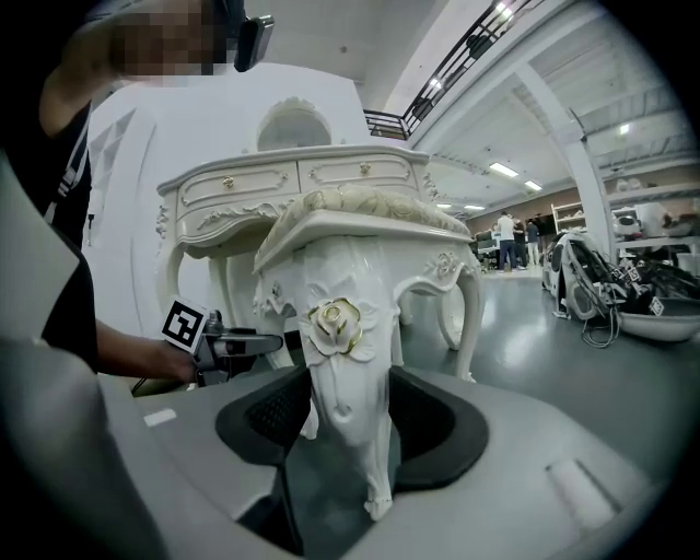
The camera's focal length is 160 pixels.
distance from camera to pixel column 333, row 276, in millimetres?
97
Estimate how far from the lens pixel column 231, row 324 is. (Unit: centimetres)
63.6
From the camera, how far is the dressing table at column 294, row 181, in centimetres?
31.8
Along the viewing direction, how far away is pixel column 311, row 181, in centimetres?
32.2
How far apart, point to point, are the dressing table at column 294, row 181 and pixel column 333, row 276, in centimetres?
32.9
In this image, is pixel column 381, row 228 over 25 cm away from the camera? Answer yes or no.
no
